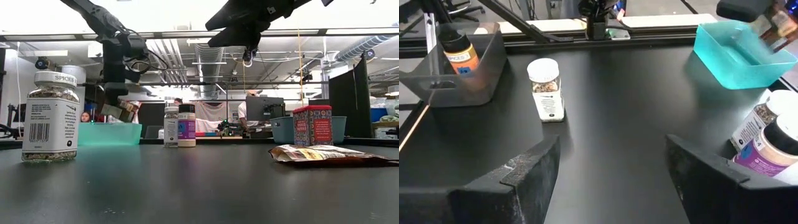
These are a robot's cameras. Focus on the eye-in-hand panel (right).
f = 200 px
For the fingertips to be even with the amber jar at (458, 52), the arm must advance 26.8 cm.
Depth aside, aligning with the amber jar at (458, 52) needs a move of 25.4 cm left and 2.5 cm up.
